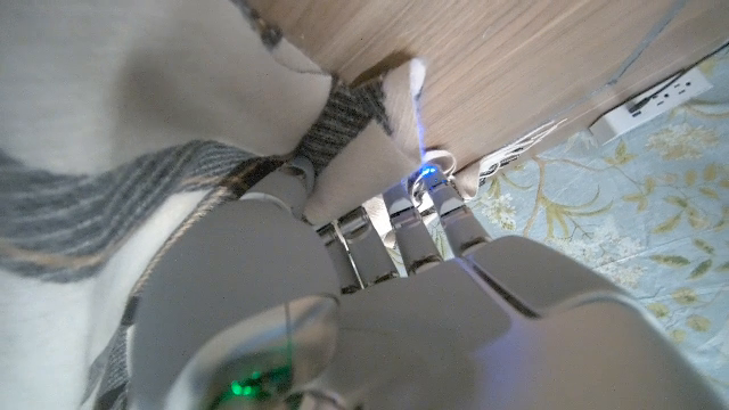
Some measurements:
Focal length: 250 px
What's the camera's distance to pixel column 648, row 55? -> 11.8 in
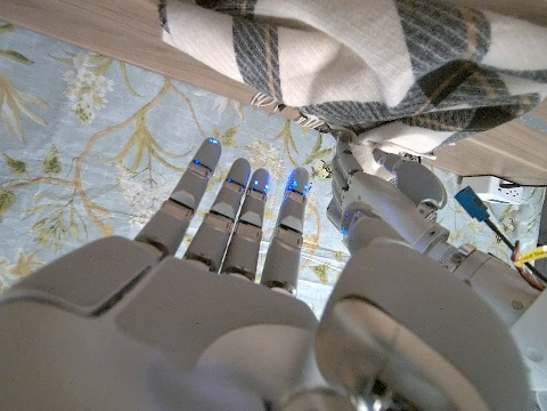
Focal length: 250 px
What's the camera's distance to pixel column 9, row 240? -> 15.0 in
